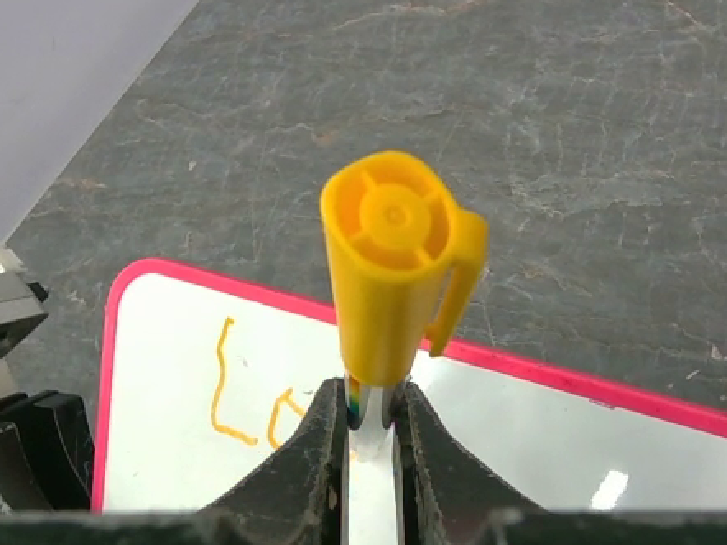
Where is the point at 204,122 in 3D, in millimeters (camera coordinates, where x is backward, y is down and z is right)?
(-598, -135, -144)

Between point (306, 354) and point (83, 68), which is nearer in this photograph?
point (306, 354)

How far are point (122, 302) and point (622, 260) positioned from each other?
28.6 centimetres

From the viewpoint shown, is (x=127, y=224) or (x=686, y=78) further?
(x=127, y=224)

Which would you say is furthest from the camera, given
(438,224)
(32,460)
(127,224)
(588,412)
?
(127,224)

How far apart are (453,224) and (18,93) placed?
28.08 inches

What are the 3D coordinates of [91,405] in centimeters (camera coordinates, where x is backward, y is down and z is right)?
(-47.6, 9.9, -20.2)

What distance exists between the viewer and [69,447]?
28.6cm

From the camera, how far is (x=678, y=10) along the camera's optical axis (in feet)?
1.55

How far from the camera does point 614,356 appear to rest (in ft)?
1.18

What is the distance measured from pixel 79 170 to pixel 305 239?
0.28 meters

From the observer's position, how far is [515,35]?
517 millimetres

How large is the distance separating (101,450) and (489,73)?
39.0 cm

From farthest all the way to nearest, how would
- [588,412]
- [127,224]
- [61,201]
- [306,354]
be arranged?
[61,201], [127,224], [306,354], [588,412]

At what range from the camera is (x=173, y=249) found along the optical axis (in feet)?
1.74

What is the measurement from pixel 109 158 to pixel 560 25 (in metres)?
0.42

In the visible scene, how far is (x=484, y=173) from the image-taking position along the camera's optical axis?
1.504ft

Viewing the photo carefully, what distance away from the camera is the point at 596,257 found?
39.5 cm

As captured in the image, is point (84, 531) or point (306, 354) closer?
point (84, 531)

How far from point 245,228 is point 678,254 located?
312 millimetres

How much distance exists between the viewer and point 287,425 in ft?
0.74

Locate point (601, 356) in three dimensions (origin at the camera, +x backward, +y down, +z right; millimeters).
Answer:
(-363, 48, 137)

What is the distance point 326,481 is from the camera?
0.09 meters
